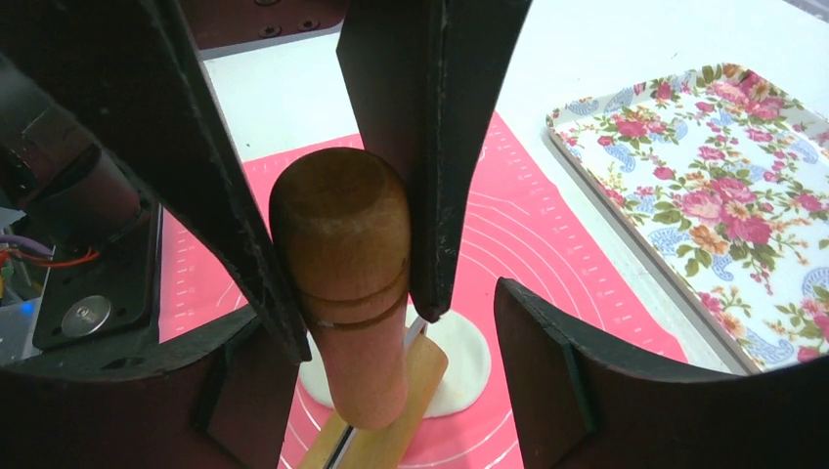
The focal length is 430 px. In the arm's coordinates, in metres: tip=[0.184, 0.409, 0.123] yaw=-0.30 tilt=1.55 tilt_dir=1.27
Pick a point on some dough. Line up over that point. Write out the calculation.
Dough: pixel (456, 334)
Where the gripper would land: (402, 285)
Offset right in the picture: about 0.024 m
Offset up in the picture: about 0.037 m, ignoring height (the point only appears below the landing spot because of the viewpoint)
Picture right, in the arm's axes = (cos(yaw), sin(yaw)) = (cos(-0.30), sin(-0.30)) = (0.955, -0.296)
Picture up, in the arm's axes = (-sin(yaw), cos(yaw)) = (0.296, 0.955)
Move = offset right * picture right + offset up * picture up = 0.024 * (0.955, -0.296) + 0.037 * (0.296, 0.955) = (0.034, 0.028) m
New position = tip + move = (0.184, 0.409) + (0.034, 0.028) = (0.218, 0.437) m
Length of the move = sqrt(0.034^2 + 0.028^2) = 0.044 m
Lined up before the move (within 0.02 m)? 0.044 >= 0.02, so no
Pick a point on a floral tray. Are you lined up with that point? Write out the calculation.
Floral tray: pixel (700, 147)
Where the gripper would land: (402, 285)
Offset right in the picture: about 0.241 m
Offset up in the picture: about 0.197 m
Picture right, in the arm's axes = (cos(yaw), sin(yaw)) = (cos(-0.30), sin(-0.30)) = (0.955, -0.296)
Picture up, in the arm's axes = (-sin(yaw), cos(yaw)) = (0.296, 0.955)
Move = offset right * picture right + offset up * picture up = 0.241 * (0.955, -0.296) + 0.197 * (0.296, 0.955) = (0.288, 0.117) m
New position = tip + move = (0.184, 0.409) + (0.288, 0.117) = (0.472, 0.526) m
Length of the move = sqrt(0.288^2 + 0.117^2) = 0.311 m
Lined up (within 0.02 m)? 0.311 >= 0.02, so no
